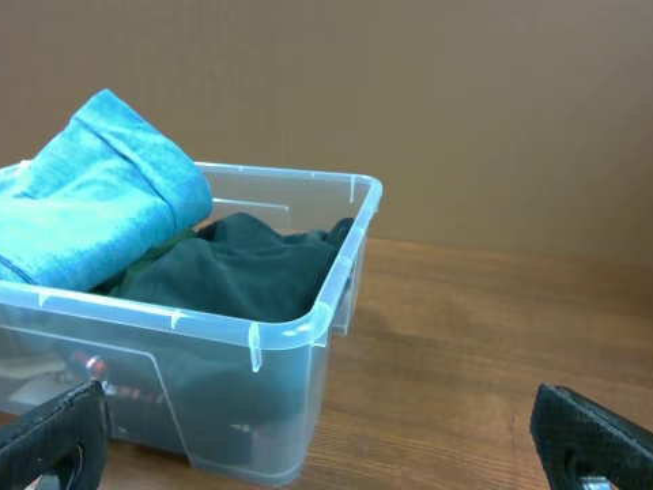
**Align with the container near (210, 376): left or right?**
left

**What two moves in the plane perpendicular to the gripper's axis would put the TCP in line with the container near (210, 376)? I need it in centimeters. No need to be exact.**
7 centimetres left, 9 centimetres down

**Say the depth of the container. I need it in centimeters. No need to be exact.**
24 centimetres

